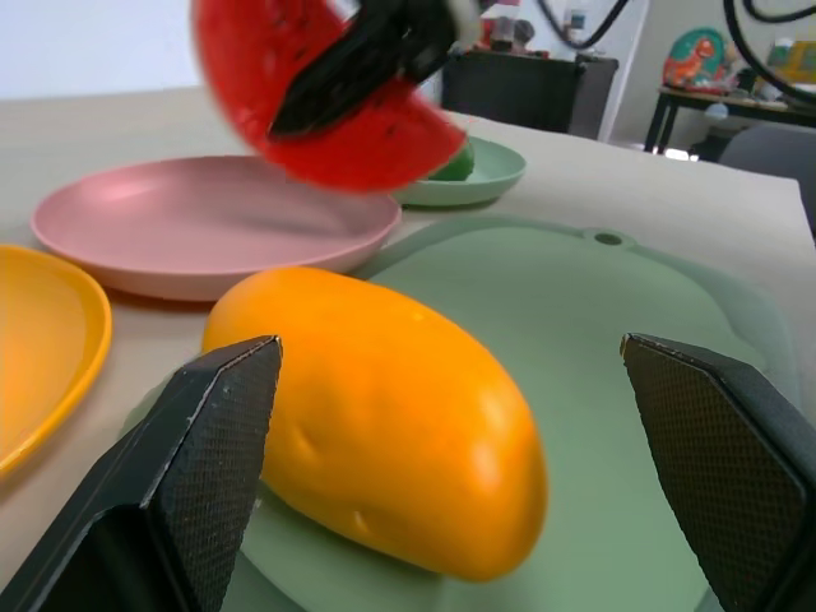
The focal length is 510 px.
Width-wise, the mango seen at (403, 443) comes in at 0.061 m.
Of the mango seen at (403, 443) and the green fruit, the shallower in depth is the mango.
